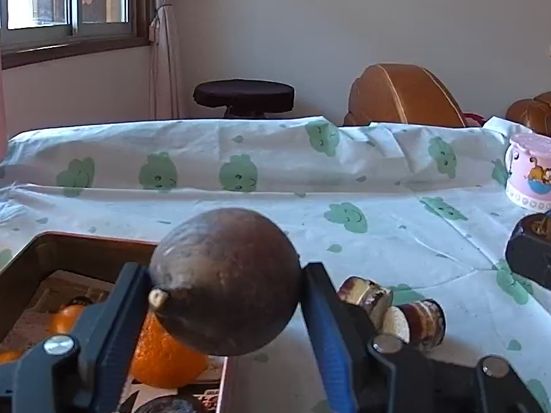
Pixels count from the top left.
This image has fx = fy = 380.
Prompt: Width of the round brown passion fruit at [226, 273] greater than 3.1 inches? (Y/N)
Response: N

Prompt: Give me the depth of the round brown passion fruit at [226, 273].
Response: roughly 10.0 centimeters

